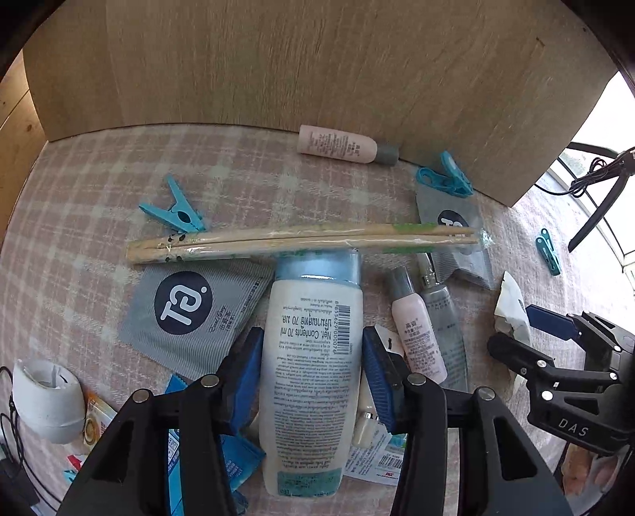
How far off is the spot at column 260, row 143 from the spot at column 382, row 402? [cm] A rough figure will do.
Somewhere around 17 centimetres.
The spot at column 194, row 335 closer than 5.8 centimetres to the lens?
no
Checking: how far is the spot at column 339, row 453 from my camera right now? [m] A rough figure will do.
It's roughly 0.09 metres from the lens.
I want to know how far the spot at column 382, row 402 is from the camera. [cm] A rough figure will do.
Depth: 7 centimetres.
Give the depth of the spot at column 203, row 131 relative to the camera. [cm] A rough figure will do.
That's 15 centimetres.
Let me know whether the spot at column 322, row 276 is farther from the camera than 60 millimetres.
yes
